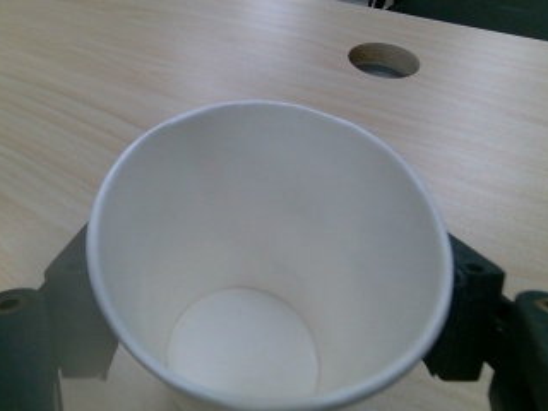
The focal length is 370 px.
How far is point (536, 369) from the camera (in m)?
0.054
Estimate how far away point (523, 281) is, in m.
0.153
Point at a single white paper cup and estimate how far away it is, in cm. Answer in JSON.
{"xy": [261, 257], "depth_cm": 11.0}
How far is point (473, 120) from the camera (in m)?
0.224
